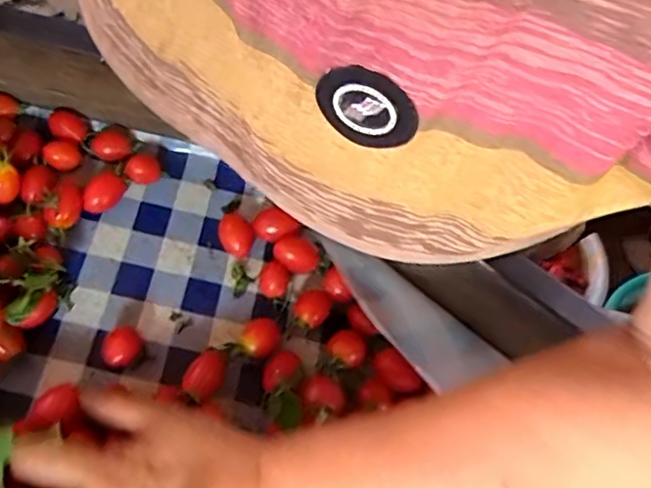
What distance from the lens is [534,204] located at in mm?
202

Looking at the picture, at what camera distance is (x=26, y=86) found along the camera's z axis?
0.402 m

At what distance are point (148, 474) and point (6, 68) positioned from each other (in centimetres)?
28.8

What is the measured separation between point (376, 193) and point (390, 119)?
0.035m

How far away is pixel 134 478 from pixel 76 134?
25.2 cm

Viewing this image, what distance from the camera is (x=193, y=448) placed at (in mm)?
308

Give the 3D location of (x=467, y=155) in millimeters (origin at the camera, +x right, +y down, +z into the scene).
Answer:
(46, -31, 202)

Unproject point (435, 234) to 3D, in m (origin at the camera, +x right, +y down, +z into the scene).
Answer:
(0.041, -0.005, 0.238)

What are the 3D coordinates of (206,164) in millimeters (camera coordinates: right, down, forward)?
(-94, -63, 445)

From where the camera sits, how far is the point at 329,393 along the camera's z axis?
0.377 metres

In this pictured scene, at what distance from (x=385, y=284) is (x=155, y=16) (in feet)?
0.743

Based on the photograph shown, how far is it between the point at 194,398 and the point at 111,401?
51mm

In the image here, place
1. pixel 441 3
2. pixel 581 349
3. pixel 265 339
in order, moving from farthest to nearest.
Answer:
pixel 265 339
pixel 581 349
pixel 441 3

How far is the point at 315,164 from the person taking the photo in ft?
0.754

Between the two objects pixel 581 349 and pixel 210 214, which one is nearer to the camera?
pixel 581 349

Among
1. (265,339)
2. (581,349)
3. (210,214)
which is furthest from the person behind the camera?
(210,214)

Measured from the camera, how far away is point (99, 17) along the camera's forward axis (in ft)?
0.813

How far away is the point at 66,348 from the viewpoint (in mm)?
370

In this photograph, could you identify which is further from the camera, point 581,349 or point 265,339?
point 265,339

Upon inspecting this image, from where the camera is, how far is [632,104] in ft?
0.535

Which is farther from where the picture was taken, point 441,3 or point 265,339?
point 265,339

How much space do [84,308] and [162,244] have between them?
0.068m

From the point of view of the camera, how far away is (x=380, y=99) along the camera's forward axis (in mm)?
200
